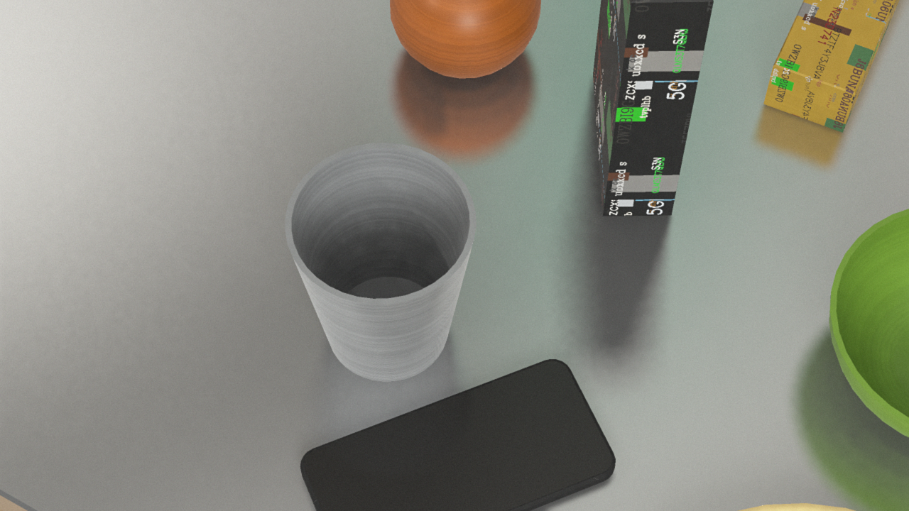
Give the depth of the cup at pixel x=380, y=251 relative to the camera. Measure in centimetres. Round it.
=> 90 centimetres.
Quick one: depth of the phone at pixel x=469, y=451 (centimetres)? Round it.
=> 86 centimetres.
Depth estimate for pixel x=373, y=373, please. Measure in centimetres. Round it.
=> 88 centimetres.
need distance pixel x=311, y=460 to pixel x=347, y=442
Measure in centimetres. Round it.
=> 2 centimetres.
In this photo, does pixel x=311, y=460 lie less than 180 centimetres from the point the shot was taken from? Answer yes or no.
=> Yes.
